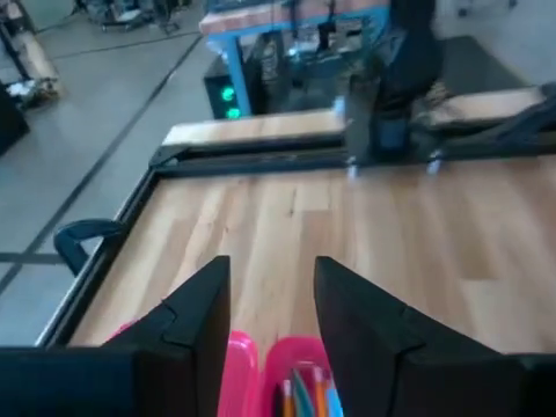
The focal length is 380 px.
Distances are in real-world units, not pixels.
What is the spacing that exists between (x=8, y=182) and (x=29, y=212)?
582 mm

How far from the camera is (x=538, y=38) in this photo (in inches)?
102.68

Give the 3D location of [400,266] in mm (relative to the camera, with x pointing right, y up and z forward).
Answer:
(128, -62, 410)

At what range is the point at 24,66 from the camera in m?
3.810

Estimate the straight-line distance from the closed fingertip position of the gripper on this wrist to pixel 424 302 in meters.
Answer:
0.307

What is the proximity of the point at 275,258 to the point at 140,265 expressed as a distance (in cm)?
17.4

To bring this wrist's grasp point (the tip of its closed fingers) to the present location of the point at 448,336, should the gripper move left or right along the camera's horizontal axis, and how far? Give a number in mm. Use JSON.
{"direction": "right", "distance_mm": 29}

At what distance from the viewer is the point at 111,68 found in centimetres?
410.5

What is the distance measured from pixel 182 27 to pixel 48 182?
3358mm

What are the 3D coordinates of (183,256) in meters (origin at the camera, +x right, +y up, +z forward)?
(-0.121, -0.061, 0.469)

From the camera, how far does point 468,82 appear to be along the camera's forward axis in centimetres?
231.9

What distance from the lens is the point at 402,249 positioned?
428 millimetres

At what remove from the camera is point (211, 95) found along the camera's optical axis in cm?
191.0

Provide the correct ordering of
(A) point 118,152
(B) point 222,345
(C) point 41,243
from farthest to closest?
(A) point 118,152 → (C) point 41,243 → (B) point 222,345

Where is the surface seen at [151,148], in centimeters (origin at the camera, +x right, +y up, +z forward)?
(-89.6, 42.1, 257.6)

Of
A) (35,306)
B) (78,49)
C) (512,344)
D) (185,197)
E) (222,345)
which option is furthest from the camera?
(78,49)

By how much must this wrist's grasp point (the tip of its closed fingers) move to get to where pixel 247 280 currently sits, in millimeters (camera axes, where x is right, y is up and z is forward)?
(-36, -62, 315)

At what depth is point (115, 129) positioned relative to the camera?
2.937 meters

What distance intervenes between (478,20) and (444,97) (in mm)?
3039

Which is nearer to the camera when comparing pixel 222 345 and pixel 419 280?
pixel 222 345

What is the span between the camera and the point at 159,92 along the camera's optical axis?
3.381 meters

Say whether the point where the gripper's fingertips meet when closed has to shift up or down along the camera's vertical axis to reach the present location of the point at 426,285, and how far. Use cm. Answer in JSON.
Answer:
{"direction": "down", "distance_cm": 5.7}

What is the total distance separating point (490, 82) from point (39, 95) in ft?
13.152

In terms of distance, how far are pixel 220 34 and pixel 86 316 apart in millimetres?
1366

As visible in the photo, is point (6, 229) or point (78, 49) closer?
point (6, 229)

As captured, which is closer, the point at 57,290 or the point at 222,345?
the point at 222,345

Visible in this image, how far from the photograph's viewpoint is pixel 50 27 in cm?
494.5
